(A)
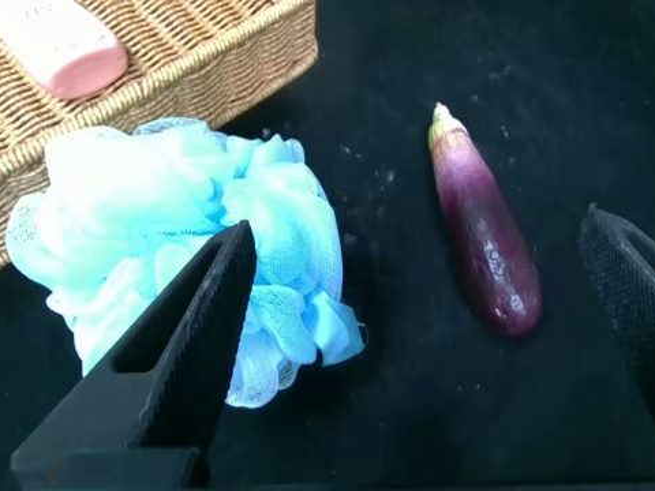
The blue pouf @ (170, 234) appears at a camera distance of 0.166 m.
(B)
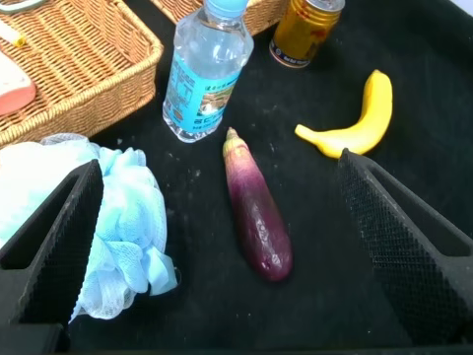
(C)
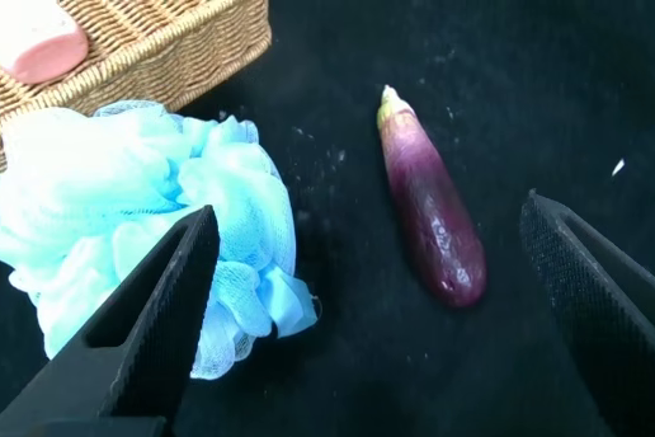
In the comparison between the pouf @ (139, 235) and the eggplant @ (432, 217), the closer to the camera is the pouf.
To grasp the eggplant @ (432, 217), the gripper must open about 0.040 m.
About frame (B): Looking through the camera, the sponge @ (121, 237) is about 0.211 m away.
